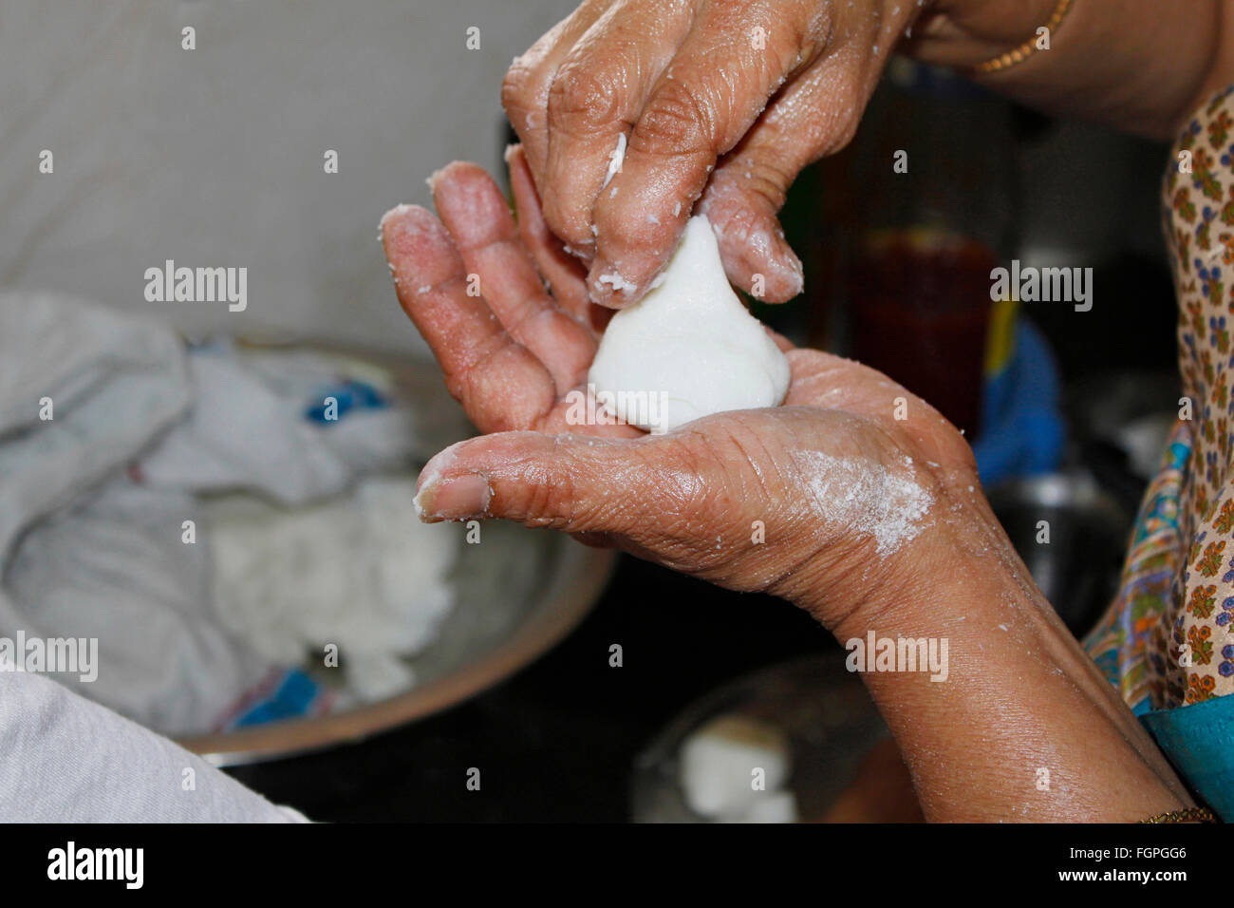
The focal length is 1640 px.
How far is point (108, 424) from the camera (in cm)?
59.3
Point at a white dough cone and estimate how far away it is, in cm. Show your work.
Location: (686, 346)
Edges: (632, 423), (731, 287)
Apparent span = sqrt((731 - 632)^2 + (423 - 287)^2) = 168 px
Real span ≈ 4.9 cm
Distance = focal length * real span / apparent span = 1640 * 4.9 / 168 = 47.8 cm
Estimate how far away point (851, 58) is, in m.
0.454
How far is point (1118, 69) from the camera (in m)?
0.511
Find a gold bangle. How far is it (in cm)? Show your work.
Location: (1184, 816)
Edges: (1140, 821), (1216, 817)
Apparent span = sqrt((1216 - 1140)^2 + (821 - 817)^2) = 76 px
Real span ≈ 1.9 cm
Distance = focal length * real span / apparent span = 1640 * 1.9 / 76 = 41.0 cm
